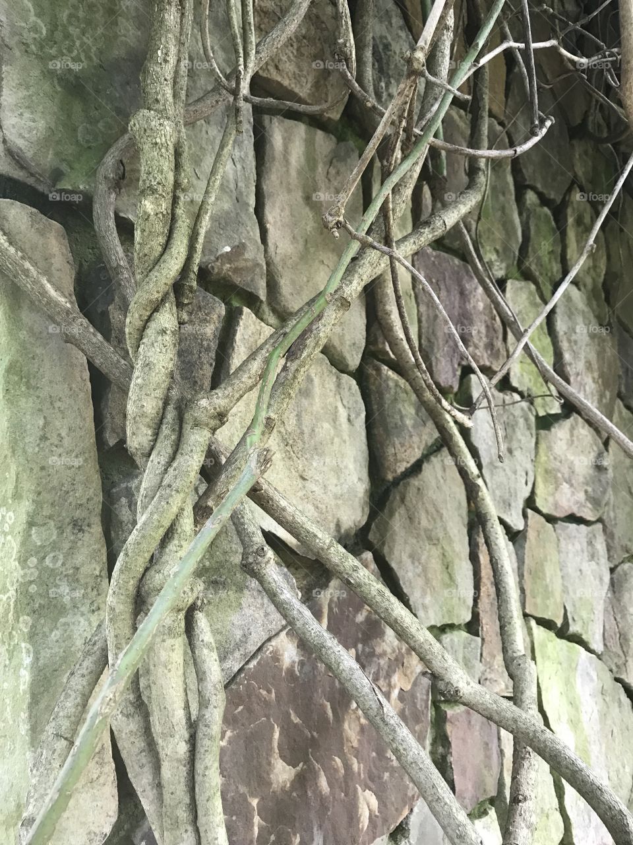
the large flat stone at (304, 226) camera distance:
1.6 m.
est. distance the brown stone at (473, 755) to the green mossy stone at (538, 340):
0.8 m.
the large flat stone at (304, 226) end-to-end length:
0.4 m.
